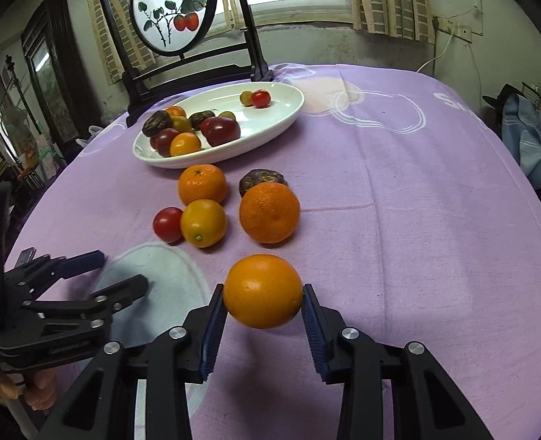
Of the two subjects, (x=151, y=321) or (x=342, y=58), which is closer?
(x=151, y=321)

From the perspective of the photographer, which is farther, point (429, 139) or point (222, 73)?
point (222, 73)

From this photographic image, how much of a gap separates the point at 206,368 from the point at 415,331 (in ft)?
0.399

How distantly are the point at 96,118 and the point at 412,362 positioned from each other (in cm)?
183.7

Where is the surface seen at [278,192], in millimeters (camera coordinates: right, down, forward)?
(5, -18, 152)

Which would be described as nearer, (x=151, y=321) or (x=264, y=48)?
(x=151, y=321)

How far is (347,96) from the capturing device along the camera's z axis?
30.9cm

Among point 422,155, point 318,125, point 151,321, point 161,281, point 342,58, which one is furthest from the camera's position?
point 342,58

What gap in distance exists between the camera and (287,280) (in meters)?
0.104

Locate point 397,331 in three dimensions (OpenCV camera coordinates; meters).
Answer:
(0.079, 0.067, 0.111)

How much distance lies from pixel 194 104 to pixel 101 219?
265 mm

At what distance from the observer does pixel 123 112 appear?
1.190 m

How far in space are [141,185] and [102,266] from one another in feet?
0.387

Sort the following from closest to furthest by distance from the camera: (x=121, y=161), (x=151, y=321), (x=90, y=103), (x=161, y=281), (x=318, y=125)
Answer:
(x=151, y=321), (x=161, y=281), (x=318, y=125), (x=121, y=161), (x=90, y=103)

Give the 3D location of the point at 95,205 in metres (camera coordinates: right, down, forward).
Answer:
(-0.250, -0.024, 0.256)

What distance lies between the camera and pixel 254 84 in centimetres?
35.9

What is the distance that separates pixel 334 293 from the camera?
5.46 inches

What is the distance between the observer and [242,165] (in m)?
0.244

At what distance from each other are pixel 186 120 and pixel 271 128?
5.58 inches

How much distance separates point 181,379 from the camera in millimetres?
57

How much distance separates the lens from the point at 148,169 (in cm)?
28.0

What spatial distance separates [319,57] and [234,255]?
41.17 inches

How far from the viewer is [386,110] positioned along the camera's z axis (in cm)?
27.4
